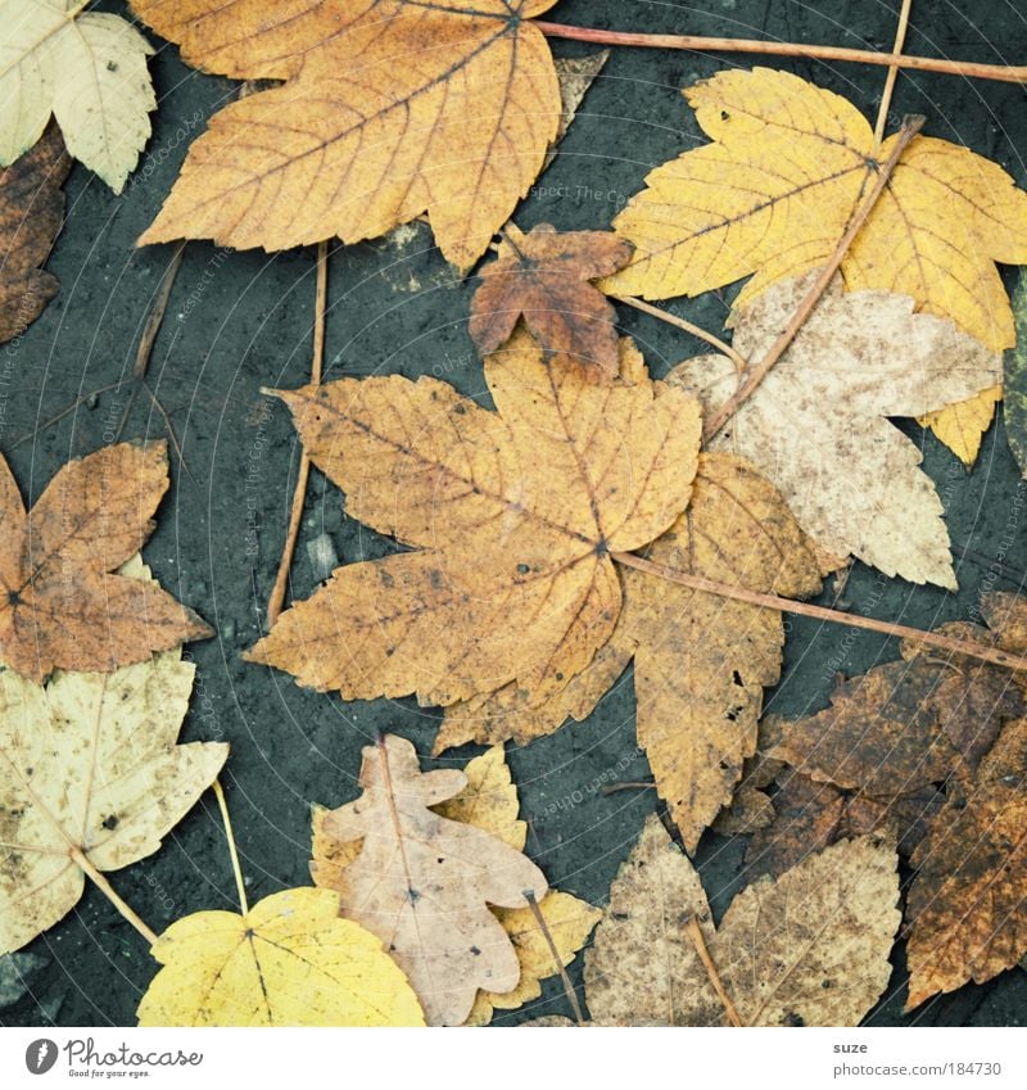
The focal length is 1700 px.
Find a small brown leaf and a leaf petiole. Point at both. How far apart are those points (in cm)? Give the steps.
Small brown leaf: pixel (551, 294), depth ≈ 54.3 cm
Leaf petiole: pixel (231, 846), depth ≈ 56.2 cm
Offset in the image plane ≈ 20.8 cm
Depth offset = 56.2 - 54.3 = 1.9 cm
Distance = √(offset in the image plane² + depth offset²) = √(20.8² + 1.9²) = 20.9 cm
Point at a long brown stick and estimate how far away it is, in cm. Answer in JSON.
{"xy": [302, 461], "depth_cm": 56.0}
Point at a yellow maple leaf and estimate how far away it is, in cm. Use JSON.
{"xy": [276, 971], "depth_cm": 54.6}
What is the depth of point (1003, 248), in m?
0.546
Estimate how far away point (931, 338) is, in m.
0.541
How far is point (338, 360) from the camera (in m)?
0.564
